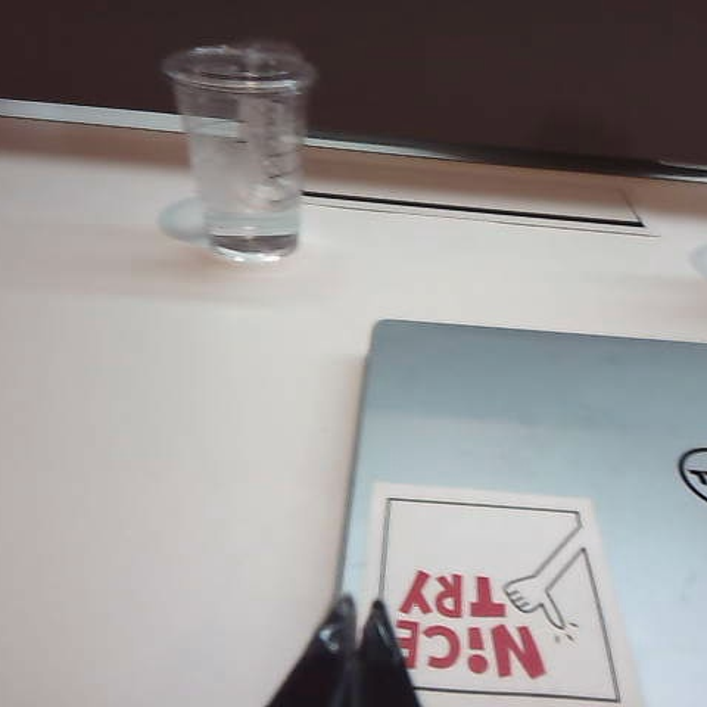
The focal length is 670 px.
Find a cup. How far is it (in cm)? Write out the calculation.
Position in the image: (242, 92)
Edge pixels: (192, 165), (304, 135)
Size in the image = sqrt((304 - 192)^2 + (165 - 135)^2) = 116 px
Physical size ≈ 7.6 cm
Distance from the camera = focal length * physical size / size in the image = 670 * 7.6 / 116 = 43.9 cm
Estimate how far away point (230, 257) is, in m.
0.470
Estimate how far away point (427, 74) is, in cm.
64.4
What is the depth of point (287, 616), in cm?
24.2
